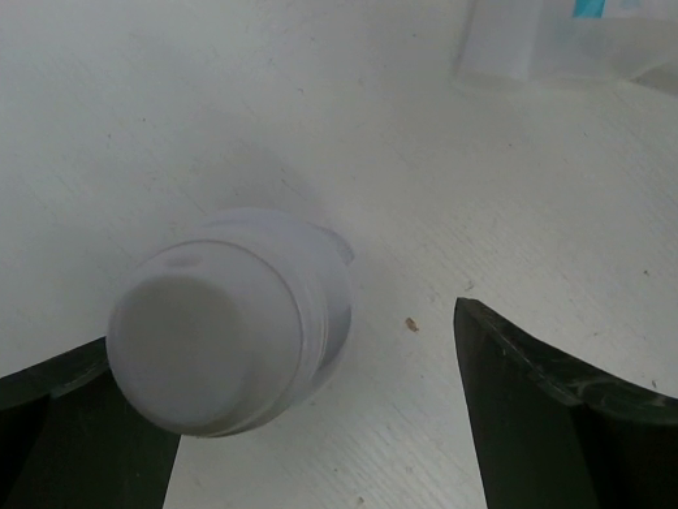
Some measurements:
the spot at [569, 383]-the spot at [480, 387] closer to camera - the spot at [569, 383]
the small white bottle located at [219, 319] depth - 84mm
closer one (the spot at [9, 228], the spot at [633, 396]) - the spot at [633, 396]
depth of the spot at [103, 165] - 227mm
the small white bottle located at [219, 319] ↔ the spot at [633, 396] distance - 66mm
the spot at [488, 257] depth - 218mm
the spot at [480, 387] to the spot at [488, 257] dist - 110mm
